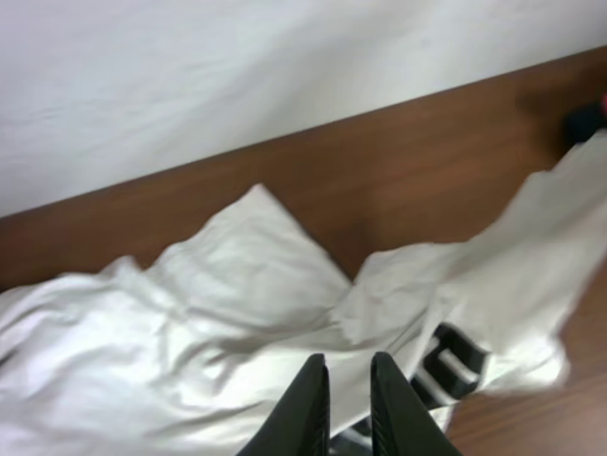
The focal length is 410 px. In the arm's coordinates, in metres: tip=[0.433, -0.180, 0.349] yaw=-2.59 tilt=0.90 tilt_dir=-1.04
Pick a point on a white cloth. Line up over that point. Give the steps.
White cloth: at (201, 331)
Where the gripper would land: (342, 413)
Offset right in the image: about -0.153 m
Offset up in the image: about 0.080 m
Image right, in the arm's axes = (cos(yaw), sin(yaw)) = (cos(-2.59), sin(-2.59)) = (-0.852, -0.524)
Image up, in the arm's axes = (-sin(yaw), cos(yaw)) = (0.524, -0.852)
Move = offset right * image right + offset up * image up = -0.153 * (-0.852, -0.524) + 0.080 * (0.524, -0.852) = (0.172, 0.012) m
Target = tip + move = (0.433, -0.180) + (0.172, 0.012) = (0.605, -0.168) m
Length of the move = sqrt(0.172^2 + 0.012^2) = 0.172 m
Lined up already (within 0.02 m)? 0.172 >= 0.02, so no
